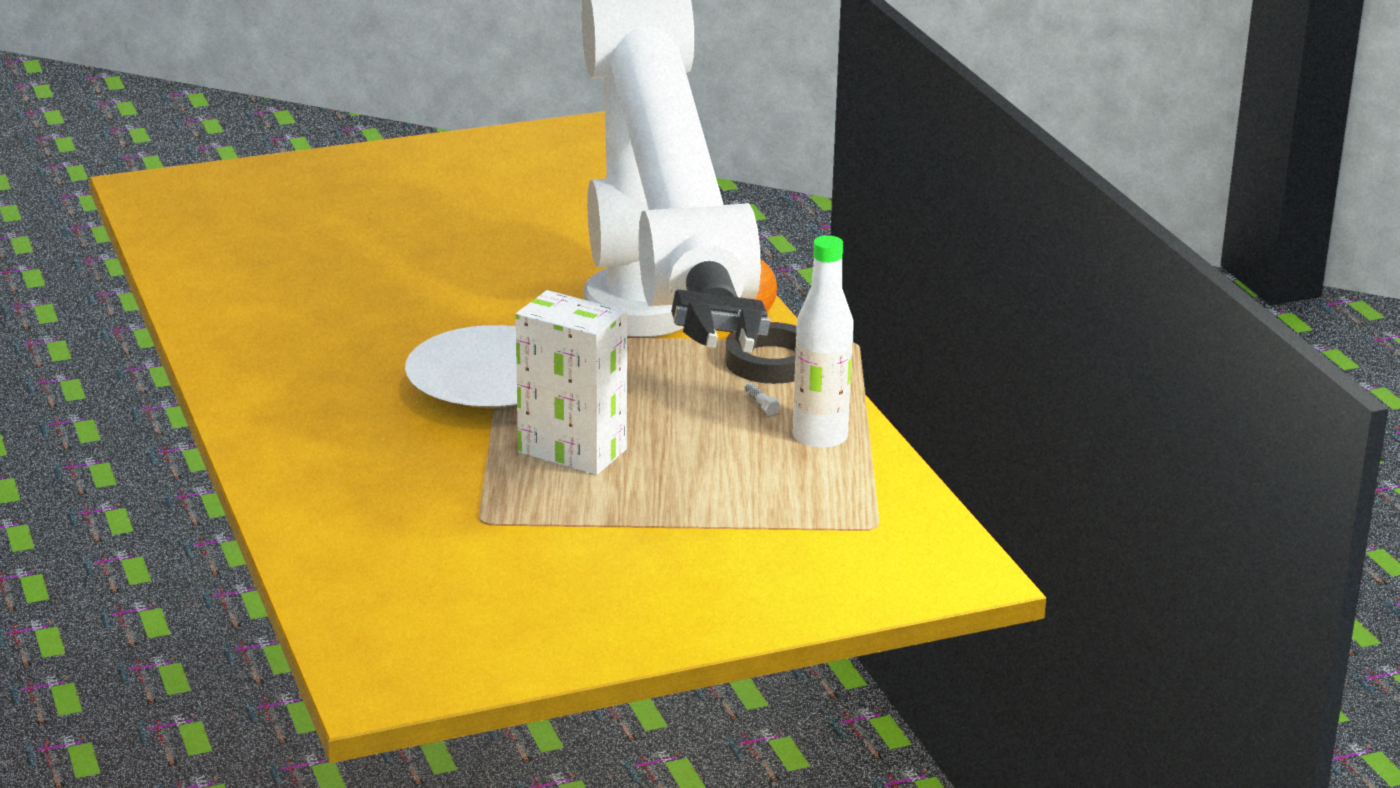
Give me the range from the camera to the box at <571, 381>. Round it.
9 feet
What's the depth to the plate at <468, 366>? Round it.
10 feet
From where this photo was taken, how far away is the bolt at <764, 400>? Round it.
10 feet
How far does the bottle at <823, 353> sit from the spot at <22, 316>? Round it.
9 feet
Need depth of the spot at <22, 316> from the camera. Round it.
17 feet
